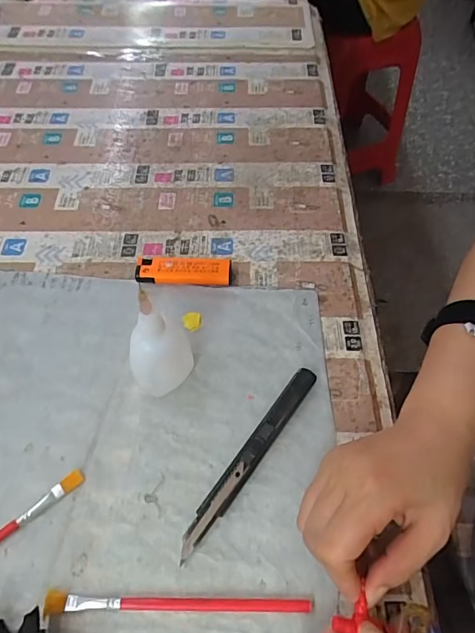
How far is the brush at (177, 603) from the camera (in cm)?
25.5
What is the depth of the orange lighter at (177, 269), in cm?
38.3
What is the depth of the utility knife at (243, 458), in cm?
30.1
